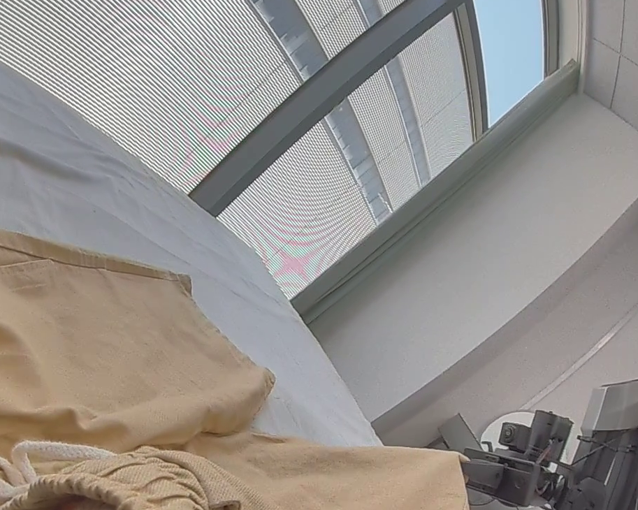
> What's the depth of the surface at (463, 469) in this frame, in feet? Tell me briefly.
Maybe 1.2 feet.
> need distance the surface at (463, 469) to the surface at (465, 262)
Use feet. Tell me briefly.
Around 6.6 feet.
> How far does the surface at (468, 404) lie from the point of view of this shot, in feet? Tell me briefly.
Close to 8.2 feet.
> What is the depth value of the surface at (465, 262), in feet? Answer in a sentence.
The surface at (465, 262) sits about 7.4 feet away.
